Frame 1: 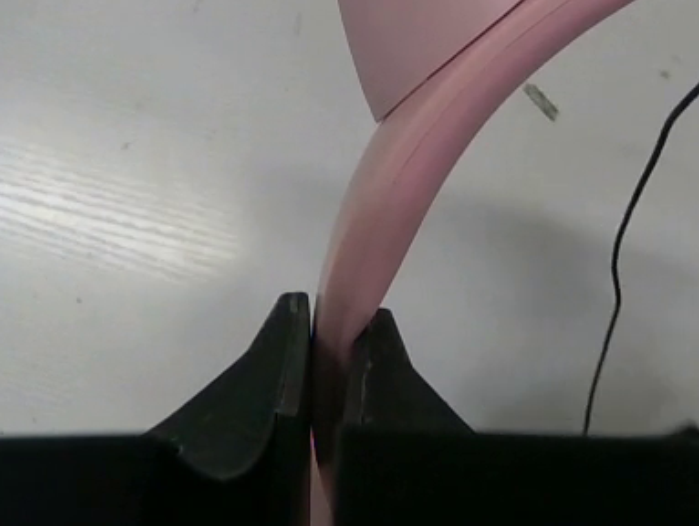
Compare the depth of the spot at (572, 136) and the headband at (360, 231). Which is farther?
spot at (572, 136)
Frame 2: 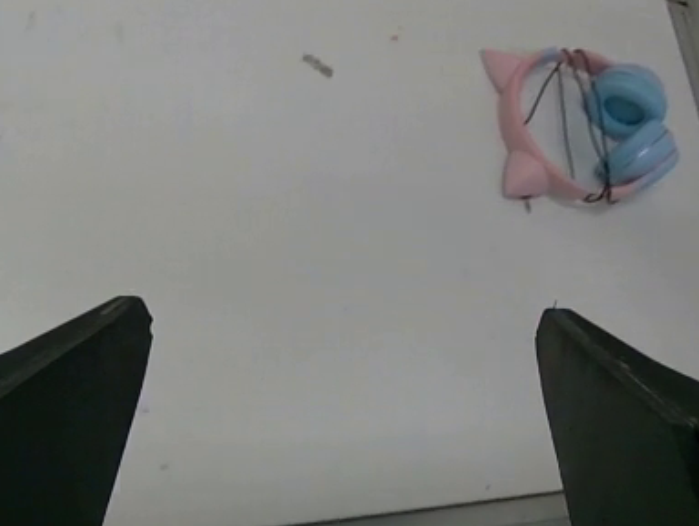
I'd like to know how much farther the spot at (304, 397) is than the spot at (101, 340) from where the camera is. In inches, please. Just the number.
16.4
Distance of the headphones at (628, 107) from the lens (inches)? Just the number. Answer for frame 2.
30.4
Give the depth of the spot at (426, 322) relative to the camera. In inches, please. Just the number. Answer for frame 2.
24.2
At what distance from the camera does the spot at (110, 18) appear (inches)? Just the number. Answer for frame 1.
17.3
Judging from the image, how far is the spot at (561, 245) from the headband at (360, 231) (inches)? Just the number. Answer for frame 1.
15.7
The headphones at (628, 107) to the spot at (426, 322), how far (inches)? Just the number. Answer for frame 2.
14.3
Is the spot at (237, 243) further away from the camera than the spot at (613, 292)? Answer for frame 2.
No.
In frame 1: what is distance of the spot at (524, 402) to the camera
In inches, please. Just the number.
19.0
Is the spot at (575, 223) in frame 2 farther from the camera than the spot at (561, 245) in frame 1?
Yes.
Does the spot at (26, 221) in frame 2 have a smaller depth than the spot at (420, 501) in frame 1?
No.
